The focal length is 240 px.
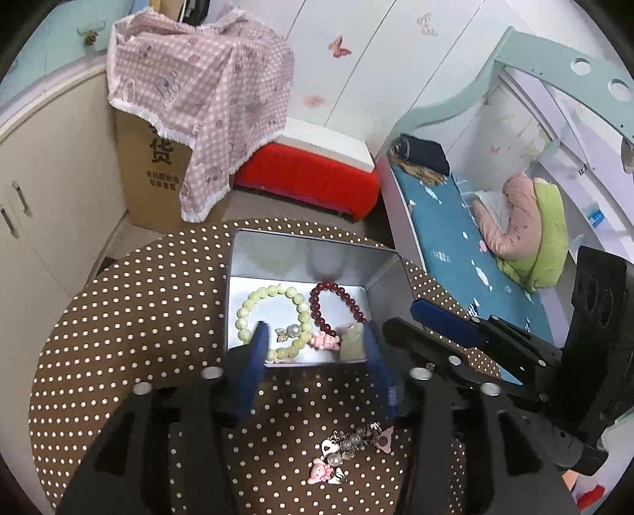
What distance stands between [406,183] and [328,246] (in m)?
1.127

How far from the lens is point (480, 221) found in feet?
3.961

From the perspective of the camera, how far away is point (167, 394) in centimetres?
6.4

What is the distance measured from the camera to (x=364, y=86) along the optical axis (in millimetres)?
1082

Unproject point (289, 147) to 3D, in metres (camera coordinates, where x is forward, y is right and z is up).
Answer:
(1.092, -0.137, 0.574)

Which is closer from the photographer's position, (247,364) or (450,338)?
(247,364)

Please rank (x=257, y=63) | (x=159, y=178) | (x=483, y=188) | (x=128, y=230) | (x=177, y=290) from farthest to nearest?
(x=483, y=188)
(x=128, y=230)
(x=159, y=178)
(x=257, y=63)
(x=177, y=290)

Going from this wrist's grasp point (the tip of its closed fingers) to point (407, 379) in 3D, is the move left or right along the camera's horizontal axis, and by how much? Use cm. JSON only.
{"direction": "right", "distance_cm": 3.1}

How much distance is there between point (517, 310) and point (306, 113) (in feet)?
5.238

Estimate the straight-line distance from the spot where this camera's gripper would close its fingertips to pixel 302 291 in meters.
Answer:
0.104

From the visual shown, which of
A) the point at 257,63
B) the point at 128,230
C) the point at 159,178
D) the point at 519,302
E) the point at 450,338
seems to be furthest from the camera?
the point at 519,302

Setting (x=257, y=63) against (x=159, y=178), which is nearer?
(x=257, y=63)

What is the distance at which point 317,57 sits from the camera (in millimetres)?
950

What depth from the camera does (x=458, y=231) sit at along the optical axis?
1077 millimetres

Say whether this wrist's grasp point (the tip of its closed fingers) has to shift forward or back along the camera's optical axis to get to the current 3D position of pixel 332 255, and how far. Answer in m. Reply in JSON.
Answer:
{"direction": "forward", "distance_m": 0.074}

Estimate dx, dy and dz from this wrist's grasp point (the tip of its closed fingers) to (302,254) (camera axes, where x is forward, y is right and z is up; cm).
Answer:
(6.7, -1.3, 4.4)

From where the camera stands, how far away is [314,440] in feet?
0.522

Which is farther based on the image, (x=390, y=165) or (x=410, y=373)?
(x=390, y=165)

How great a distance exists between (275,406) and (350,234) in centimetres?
21.9

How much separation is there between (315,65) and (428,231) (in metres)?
1.040

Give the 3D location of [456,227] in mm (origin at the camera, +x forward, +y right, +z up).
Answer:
(1088, 696, 190)

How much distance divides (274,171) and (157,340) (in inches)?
45.30

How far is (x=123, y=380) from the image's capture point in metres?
0.128

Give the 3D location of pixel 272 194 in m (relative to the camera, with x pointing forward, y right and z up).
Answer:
(1.373, -0.268, 0.413)

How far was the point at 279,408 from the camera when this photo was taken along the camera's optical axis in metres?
0.167

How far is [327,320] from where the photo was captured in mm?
225

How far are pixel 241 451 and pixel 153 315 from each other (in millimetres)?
128
